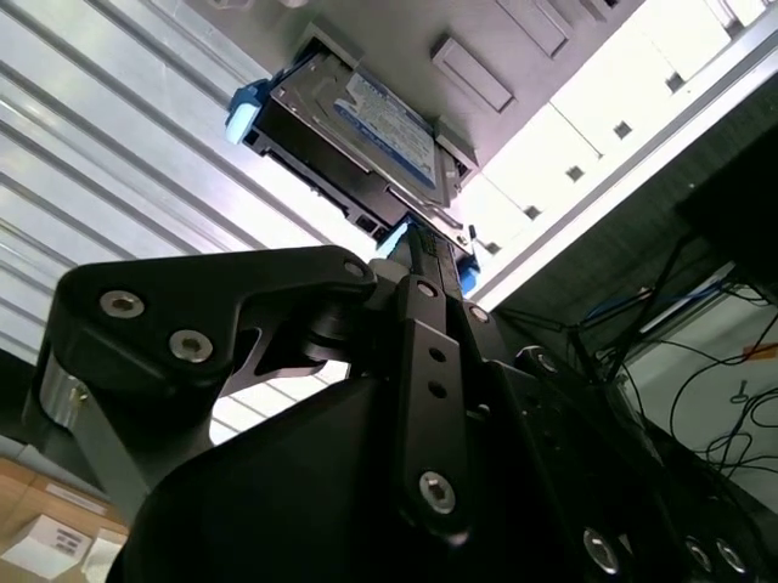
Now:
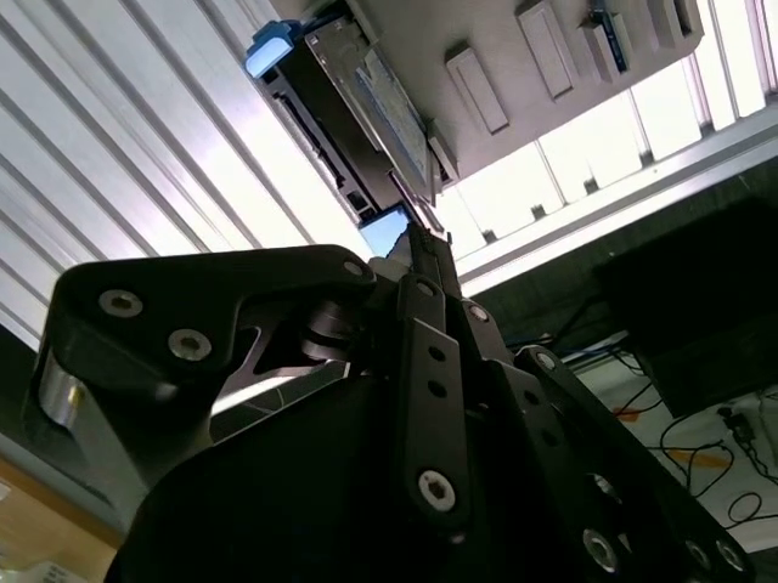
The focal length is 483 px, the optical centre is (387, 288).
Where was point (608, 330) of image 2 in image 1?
[712, 267]
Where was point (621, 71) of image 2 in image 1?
[612, 4]
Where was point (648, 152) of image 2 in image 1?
[674, 75]
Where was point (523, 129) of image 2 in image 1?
[530, 96]
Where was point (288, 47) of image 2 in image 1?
[256, 108]
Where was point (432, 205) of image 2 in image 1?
[444, 206]
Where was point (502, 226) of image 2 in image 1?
[542, 198]
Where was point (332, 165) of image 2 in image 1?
[333, 199]
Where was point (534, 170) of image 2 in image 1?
[558, 132]
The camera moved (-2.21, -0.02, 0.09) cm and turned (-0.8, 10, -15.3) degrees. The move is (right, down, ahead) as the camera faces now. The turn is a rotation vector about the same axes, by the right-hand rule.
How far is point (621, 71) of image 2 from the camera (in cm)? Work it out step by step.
Same point in image 1: (612, 4)
Lens distortion: small
With the camera's turn undone = (612, 4) rotated by (0.8, -10, 15.3) degrees = (580, 71)
Disparity in x = 580 - 621 = -41 px
Pixels from centre = 580 - 387 = 193 px
Depth = (focal length * move right - pixels from centre * move ahead) / disparity = (483 * (-2.21) - 193 * 0.09) / (-41) = (-1067.43 - 17.37) / (-41) = -1084.8 / (-41) = 26.5 cm
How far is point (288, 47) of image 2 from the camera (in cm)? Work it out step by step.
Same point in image 1: (256, 108)
Lens distortion: small
With the camera's turn undone = (256, 108) rotated by (0.8, -10, 15.3) degrees = (218, 48)
Disparity in x = 218 - 288 = -70 px
Pixels from centre = 218 - 387 = -169 px
Depth = (focal length * move right - pixels from centre * move ahead) / disparity = (483 * (-2.21) - (-169) * 0.09) / (-70) = (-1067.43 - (-15.21)) / (-70) = -1052.22 / (-70) = 15.0 cm
